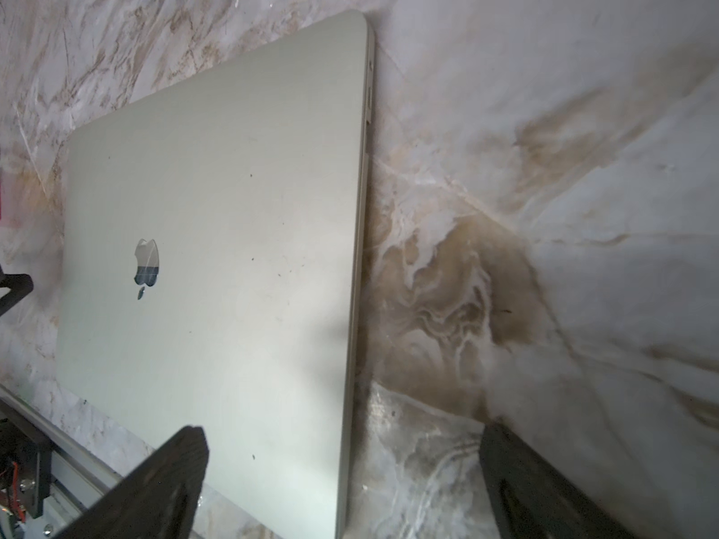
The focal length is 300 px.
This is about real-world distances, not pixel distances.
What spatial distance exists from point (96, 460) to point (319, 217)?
0.29m

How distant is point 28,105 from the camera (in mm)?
364

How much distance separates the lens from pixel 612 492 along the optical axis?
92 millimetres

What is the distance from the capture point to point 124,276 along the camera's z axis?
0.21 meters

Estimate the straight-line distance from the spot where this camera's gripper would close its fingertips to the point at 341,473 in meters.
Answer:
0.04

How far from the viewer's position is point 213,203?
0.537ft

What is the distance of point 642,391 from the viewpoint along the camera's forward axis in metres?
0.09

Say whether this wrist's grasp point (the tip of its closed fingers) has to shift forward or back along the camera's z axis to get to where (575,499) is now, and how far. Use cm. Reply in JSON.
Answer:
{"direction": "back", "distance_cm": 2.8}

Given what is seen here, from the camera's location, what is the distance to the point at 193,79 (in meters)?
0.18

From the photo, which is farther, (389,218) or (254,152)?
(254,152)

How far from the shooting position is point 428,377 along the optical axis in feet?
0.38

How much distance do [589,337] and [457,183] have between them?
0.205 ft

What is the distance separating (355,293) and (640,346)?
0.09m

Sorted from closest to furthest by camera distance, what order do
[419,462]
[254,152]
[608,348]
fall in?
[608,348] < [419,462] < [254,152]

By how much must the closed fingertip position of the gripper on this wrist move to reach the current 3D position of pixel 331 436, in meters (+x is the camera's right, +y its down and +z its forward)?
(-0.008, 0.015, 0.031)

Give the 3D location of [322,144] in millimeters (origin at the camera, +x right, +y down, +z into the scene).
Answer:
(-16, -52, 132)

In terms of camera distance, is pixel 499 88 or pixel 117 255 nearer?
pixel 499 88

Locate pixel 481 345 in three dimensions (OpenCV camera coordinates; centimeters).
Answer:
(4.2, 2.5, 10.9)

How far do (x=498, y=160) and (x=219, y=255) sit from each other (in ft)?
0.45

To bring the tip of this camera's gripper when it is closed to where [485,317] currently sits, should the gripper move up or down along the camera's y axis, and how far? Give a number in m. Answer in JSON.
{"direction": "up", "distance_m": 0.034}

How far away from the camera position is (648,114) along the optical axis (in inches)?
3.57

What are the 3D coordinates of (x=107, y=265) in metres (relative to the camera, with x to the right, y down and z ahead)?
(-0.194, -0.003, 0.222)

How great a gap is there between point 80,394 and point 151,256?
0.484 ft

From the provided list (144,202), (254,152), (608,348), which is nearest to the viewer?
(608,348)

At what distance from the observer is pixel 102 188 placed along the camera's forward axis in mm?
230

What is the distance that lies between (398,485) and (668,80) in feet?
0.49
